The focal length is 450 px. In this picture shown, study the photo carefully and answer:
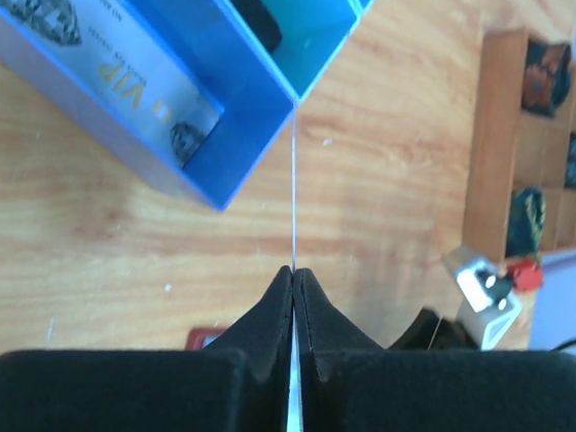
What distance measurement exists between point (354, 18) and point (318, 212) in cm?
15.1

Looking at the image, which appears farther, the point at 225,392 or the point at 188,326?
the point at 188,326

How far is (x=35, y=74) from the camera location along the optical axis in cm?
19.7

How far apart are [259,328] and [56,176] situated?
0.622 ft

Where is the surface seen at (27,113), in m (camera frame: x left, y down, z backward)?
(0.130, -0.051, -0.223)

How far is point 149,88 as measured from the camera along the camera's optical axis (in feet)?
0.836

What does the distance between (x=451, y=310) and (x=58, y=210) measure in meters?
0.441

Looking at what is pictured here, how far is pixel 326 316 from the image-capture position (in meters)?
0.098

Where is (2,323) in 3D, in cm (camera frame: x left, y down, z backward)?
(14.4, 5.4, -22.5)

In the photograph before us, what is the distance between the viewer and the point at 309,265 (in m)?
0.361

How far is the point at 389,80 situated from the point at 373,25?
0.051 meters

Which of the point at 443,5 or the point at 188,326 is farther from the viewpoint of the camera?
the point at 443,5

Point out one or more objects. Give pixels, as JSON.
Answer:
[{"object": "credit card", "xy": [294, 198]}]

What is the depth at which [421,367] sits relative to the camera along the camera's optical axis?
1.29 inches

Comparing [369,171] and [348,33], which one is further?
[369,171]

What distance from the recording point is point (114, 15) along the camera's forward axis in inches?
9.36

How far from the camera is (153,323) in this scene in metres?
0.278

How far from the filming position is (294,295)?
0.380 ft
